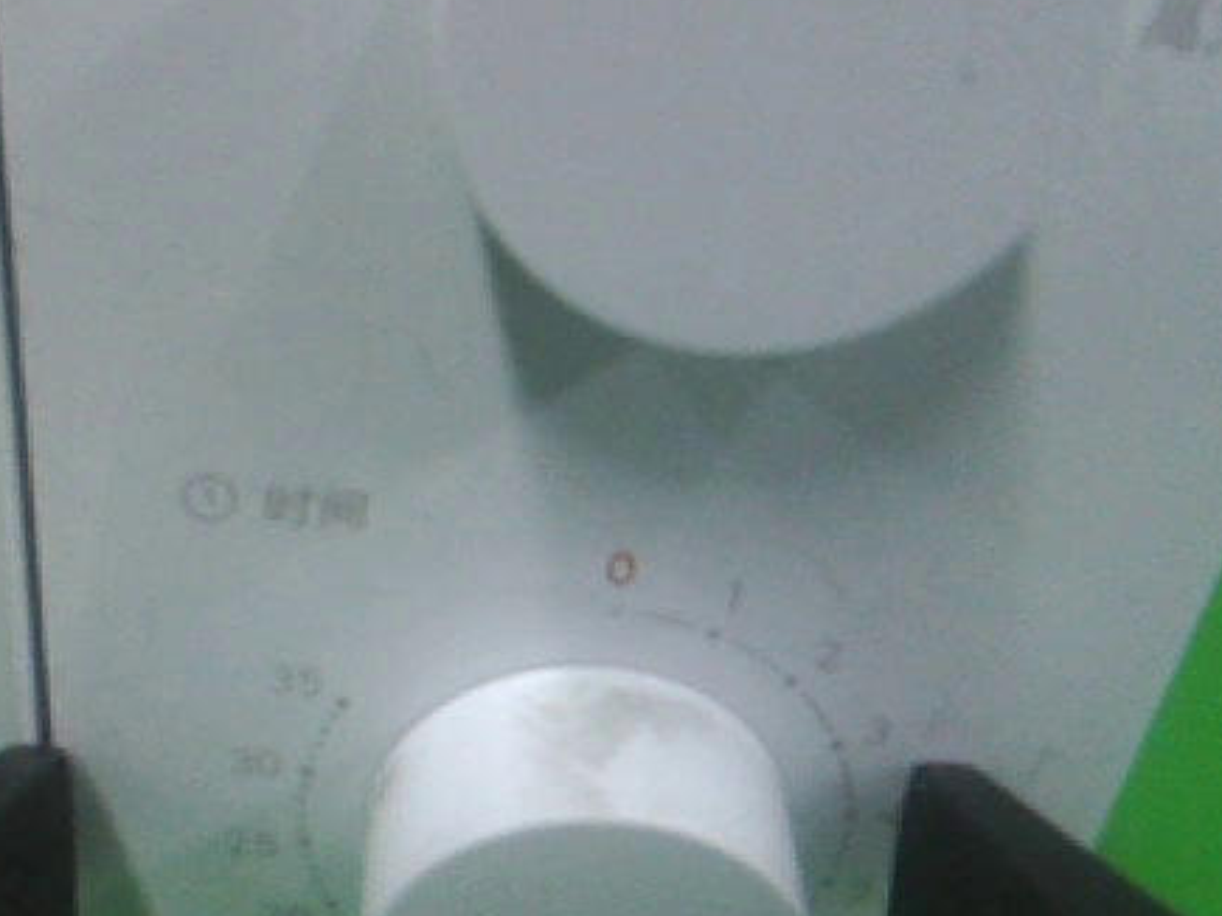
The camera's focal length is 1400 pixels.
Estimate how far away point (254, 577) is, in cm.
11.1
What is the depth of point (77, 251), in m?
0.097
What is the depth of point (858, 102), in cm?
7.7
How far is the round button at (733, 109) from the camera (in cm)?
7.6
